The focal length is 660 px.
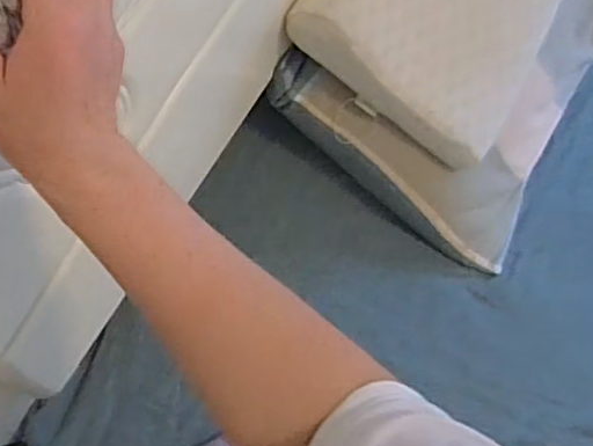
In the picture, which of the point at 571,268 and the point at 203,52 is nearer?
the point at 203,52

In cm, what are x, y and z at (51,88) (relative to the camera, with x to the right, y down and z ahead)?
(-11.5, -6.2, 29.4)

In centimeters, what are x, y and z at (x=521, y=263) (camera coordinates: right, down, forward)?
(30.9, 4.7, 100.7)

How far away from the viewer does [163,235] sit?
0.336 metres

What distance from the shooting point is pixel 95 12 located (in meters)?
0.305

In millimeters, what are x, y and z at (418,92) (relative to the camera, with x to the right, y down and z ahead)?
(147, -162, 818)

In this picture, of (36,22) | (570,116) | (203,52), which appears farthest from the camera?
(570,116)

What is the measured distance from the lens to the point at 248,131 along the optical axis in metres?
0.964

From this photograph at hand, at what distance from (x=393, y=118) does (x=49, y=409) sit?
22.10 inches

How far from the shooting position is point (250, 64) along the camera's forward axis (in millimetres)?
753

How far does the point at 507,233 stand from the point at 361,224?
0.205 m

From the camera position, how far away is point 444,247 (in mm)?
950

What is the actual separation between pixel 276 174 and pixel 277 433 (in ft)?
2.141

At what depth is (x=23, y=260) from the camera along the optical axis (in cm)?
51.4

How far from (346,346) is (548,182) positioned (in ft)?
2.514

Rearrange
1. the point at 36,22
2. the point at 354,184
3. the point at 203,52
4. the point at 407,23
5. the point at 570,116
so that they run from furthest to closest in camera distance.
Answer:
the point at 570,116
the point at 354,184
the point at 407,23
the point at 203,52
the point at 36,22

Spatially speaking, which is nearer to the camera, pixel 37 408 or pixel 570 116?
pixel 37 408

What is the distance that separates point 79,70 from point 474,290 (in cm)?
76.3

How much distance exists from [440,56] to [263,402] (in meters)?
0.605

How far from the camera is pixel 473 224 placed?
0.929 m

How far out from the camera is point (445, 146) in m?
0.850

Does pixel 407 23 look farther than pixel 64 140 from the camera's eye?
Yes

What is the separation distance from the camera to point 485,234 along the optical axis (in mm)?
956
